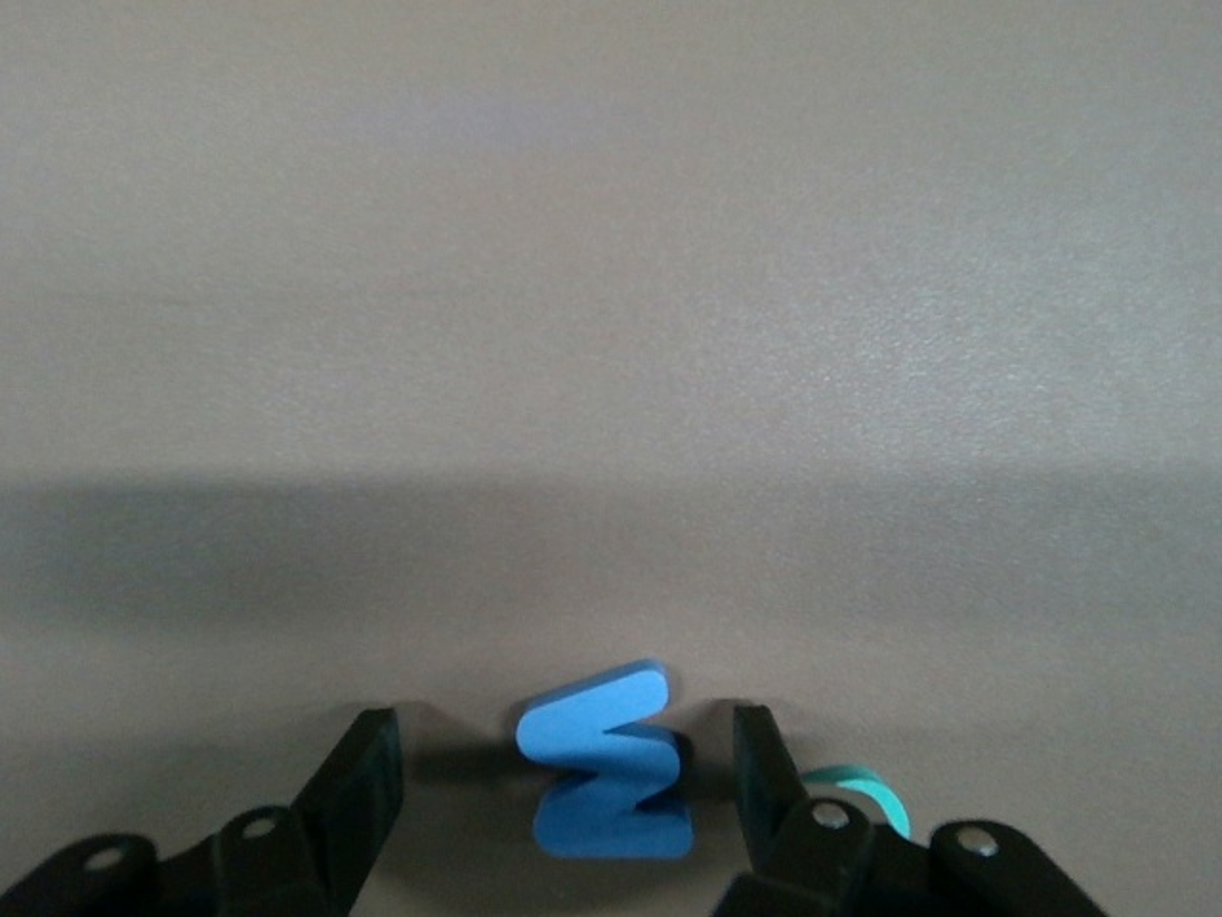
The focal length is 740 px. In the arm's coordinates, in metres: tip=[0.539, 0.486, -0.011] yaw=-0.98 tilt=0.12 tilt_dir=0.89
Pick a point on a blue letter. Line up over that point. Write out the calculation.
Blue letter: pixel (608, 784)
Spot straight below the gripper: (566, 730)
Error right in the image ≈ 0.011 m
Error up in the image ≈ -0.006 m
Image right, in the arm's axes = (cos(yaw), sin(yaw)) = (cos(-0.98), sin(-0.98)) = (0.557, -0.830)
Image up, in the arm's axes = (-sin(yaw), cos(yaw)) = (0.830, 0.557)
Move = error right · image right + error up · image up = 0.011 · (0.557, -0.830) + (-0.006) · (0.830, 0.557) = (0.001, -0.012) m
New position = tip + move = (0.539, 0.486) + (0.001, -0.012) = (0.540, 0.474) m
Length of the move = √(0.001² + (-0.012)²) = 0.012 m
Lined up before the move (within 0.02 m)? 0.012 < 0.02, so yes
